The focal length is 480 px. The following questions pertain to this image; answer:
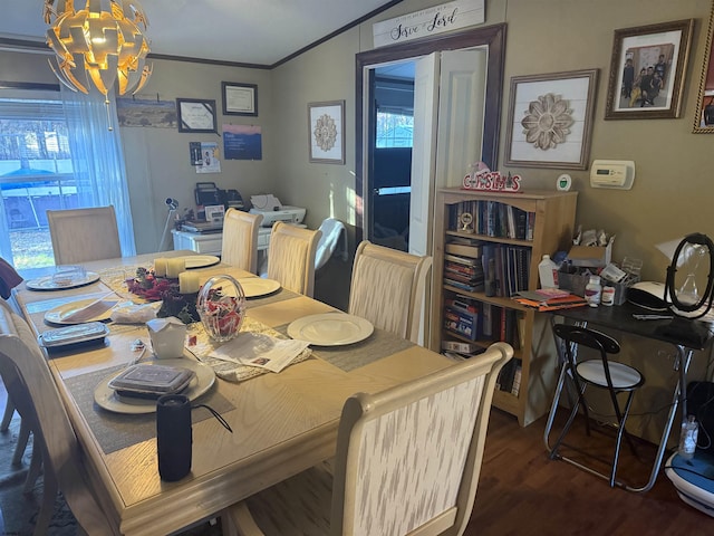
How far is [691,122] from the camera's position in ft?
6.66

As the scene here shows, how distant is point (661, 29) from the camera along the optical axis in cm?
204

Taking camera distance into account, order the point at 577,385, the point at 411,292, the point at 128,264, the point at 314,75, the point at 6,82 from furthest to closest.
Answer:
the point at 314,75, the point at 6,82, the point at 128,264, the point at 577,385, the point at 411,292

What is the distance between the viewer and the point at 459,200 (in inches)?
102

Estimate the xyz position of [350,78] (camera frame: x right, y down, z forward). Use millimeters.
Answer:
(-45, -1400, 3578)

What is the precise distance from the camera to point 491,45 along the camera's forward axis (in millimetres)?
2652

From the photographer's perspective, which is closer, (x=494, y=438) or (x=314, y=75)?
(x=494, y=438)

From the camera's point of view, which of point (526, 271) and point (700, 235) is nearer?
point (700, 235)

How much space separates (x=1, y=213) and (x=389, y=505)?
137 inches

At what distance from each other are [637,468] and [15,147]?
4.25 meters

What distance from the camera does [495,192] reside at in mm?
2408

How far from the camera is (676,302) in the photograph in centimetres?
193

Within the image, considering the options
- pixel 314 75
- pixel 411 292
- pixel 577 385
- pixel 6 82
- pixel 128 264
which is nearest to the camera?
pixel 411 292

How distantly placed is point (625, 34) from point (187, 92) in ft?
10.2

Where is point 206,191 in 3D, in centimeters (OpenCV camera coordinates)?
(-126, -64, 407)

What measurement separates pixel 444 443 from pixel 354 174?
2.90m

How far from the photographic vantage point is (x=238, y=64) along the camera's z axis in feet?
13.4

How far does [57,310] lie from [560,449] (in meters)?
2.28

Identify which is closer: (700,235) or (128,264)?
(700,235)

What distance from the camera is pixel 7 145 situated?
338 cm

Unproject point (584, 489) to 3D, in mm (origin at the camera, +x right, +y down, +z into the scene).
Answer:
(952, 929, 2027)

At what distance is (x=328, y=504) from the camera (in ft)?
4.23

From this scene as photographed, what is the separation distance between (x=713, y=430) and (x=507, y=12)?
2.21 meters
